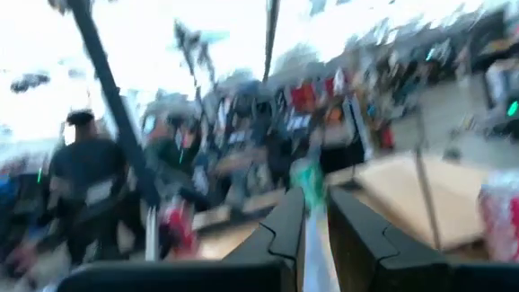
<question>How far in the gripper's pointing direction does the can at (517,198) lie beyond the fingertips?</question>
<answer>15.1 cm forward.</answer>
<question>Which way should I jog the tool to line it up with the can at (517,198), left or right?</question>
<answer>The can at (517,198)? right.</answer>
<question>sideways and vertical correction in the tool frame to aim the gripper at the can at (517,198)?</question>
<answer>Go 21.3 cm right and 8.5 cm down.</answer>
